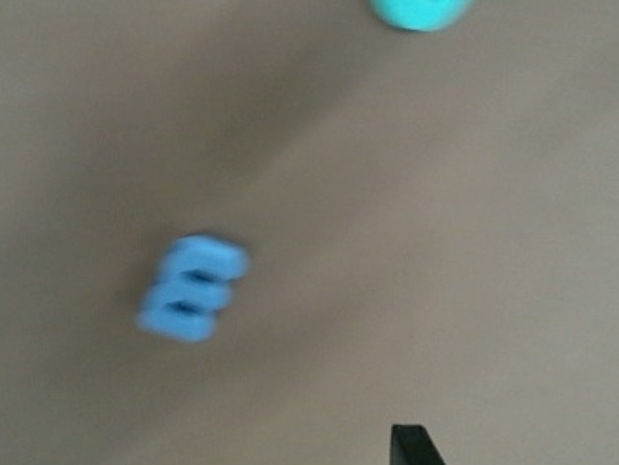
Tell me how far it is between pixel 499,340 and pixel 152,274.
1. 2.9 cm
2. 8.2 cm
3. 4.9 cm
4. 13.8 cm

4

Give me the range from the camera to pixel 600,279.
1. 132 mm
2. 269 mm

2

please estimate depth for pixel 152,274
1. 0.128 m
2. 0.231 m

2

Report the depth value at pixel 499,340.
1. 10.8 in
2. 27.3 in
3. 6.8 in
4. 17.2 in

1

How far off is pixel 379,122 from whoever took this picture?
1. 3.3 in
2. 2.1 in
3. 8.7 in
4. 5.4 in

3

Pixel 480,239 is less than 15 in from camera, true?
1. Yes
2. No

1

